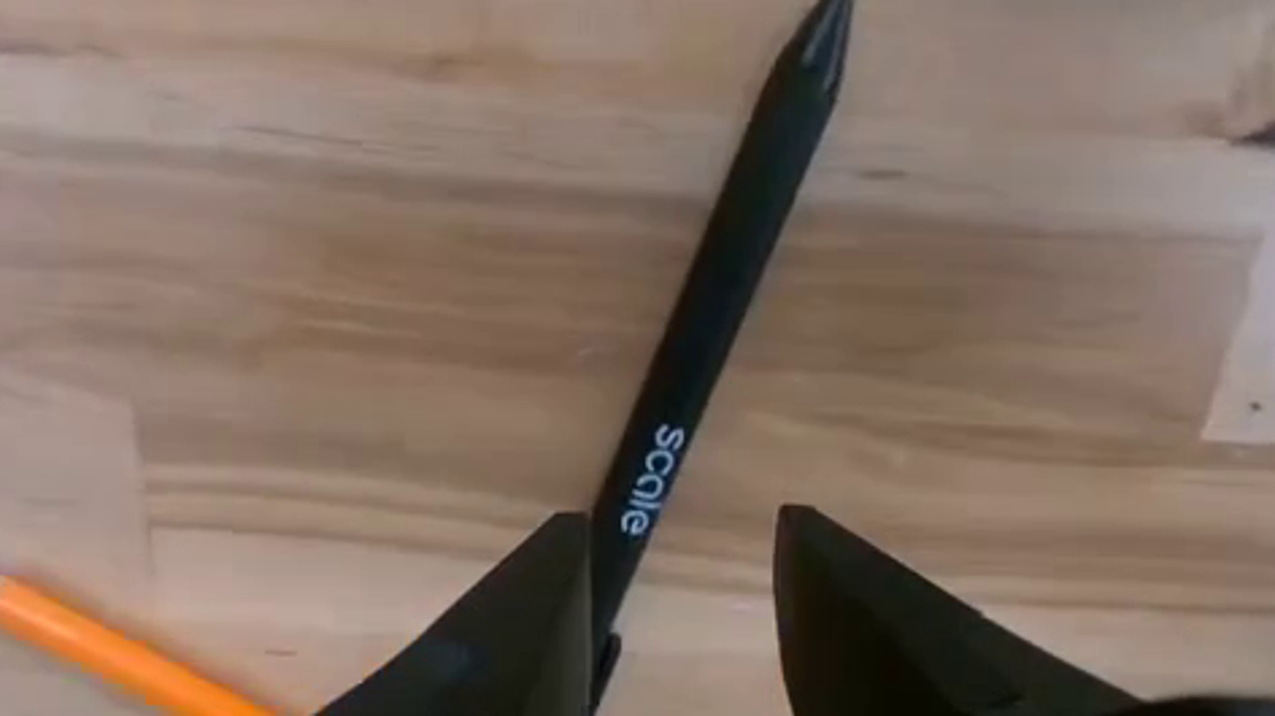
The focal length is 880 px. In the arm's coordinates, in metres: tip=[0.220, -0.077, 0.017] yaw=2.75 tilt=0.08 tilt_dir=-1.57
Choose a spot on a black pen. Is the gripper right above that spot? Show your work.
Black pen: at (714, 312)
Going straight down, the gripper lands at: (665, 457)
Error right in the image ≈ 0.007 m
Error up in the image ≈ 0.023 m
Image right, in the arm's axes = (cos(yaw), sin(yaw)) = (cos(2.75), sin(2.75)) = (-0.924, 0.382)
Image up, in the arm's axes = (-sin(yaw), cos(yaw)) = (-0.382, -0.924)
Move = error right × image right + error up × image up = 0.007 × (-0.924, 0.382) + 0.023 × (-0.382, -0.924) = (-0.015, -0.019) m
Target = tip + move = (0.220, -0.077) + (-0.015, -0.019) = (0.205, -0.096) m
Length of the move = √((-0.015)² + (-0.019)²) = 0.024 m
Lined up (within 0.02 m)? 0.024 ≥ 0.02, so no
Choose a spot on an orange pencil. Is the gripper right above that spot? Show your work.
Orange pencil: at (68, 620)
Going straight down, the gripper lands at: (665, 457)
Error right in the image ≈ -0.098 m
Error up in the image ≈ -0.028 m
Image right, in the arm's axes = (cos(yaw), sin(yaw)) = (cos(2.75), sin(2.75)) = (-0.924, 0.382)
Image up, in the arm's axes = (-sin(yaw), cos(yaw)) = (-0.382, -0.924)
Move = error right × image right + error up × image up = -0.098 × (-0.924, 0.382) + (-0.028) × (-0.382, -0.924) = (0.101, -0.012) m
Target = tip + move = (0.220, -0.077) + (0.101, -0.012) = (0.321, -0.089) m
Length of the move = √(0.101² + (-0.012)²) = 0.102 m
Lined up (within 0.02 m)? 0.102 ≥ 0.02, so no
